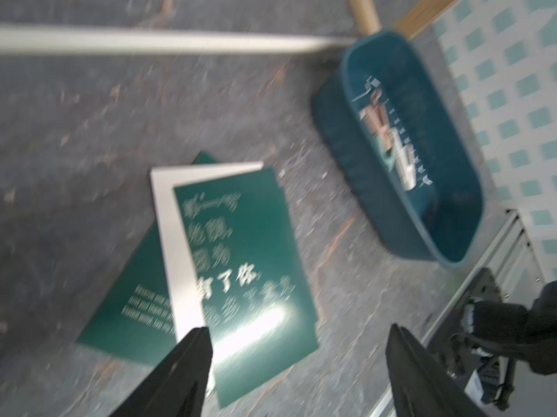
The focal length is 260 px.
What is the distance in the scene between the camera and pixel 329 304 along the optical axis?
0.836 feet

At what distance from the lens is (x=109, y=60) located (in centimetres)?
19.9

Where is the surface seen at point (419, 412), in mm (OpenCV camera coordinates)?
(41, 55, 75)

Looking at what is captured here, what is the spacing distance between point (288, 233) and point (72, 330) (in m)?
0.16

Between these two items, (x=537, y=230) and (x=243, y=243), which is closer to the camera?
(x=243, y=243)

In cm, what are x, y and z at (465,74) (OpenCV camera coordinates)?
(39.5, -26.5, 51.0)

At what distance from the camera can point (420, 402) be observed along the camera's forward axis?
0.07 metres

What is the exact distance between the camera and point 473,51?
19.16 inches

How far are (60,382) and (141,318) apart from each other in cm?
4.5

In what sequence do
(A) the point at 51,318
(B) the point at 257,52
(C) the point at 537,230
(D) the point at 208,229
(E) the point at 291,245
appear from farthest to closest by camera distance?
(C) the point at 537,230 → (B) the point at 257,52 → (E) the point at 291,245 → (D) the point at 208,229 → (A) the point at 51,318

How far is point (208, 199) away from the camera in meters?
0.21

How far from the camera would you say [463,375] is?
1.038 ft

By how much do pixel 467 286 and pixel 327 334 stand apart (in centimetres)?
27.2

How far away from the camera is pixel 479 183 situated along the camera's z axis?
0.32m

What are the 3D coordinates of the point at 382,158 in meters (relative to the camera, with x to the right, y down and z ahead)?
(0.097, -0.044, 0.233)

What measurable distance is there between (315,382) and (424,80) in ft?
1.14

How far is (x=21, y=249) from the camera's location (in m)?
0.16

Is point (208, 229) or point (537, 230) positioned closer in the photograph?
point (208, 229)

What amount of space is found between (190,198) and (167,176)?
0.02 m

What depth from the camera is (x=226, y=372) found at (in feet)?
0.66

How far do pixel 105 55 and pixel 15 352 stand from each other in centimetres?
18.5

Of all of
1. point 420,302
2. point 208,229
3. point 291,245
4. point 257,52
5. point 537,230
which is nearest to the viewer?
point 208,229

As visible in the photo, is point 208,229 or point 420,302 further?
point 420,302
